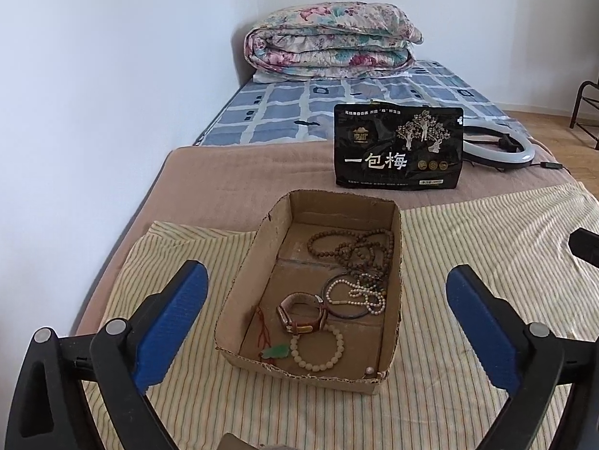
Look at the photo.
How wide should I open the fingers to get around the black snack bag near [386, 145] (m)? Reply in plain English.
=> The estimated width of the black snack bag near [386, 145] is 0.150 meters.
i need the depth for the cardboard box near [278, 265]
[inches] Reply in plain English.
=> The cardboard box near [278, 265] is at a depth of 15.5 inches.
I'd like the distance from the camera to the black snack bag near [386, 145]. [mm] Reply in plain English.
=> The distance between the lens and the black snack bag near [386, 145] is 515 millimeters.
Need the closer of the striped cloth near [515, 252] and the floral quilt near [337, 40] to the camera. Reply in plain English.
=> In the comparison between the striped cloth near [515, 252] and the floral quilt near [337, 40], the closer to the camera is the striped cloth.
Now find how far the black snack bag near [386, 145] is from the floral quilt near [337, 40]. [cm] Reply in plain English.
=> The real-world distance between the floral quilt near [337, 40] and the black snack bag near [386, 145] is approximately 79.9 centimeters.
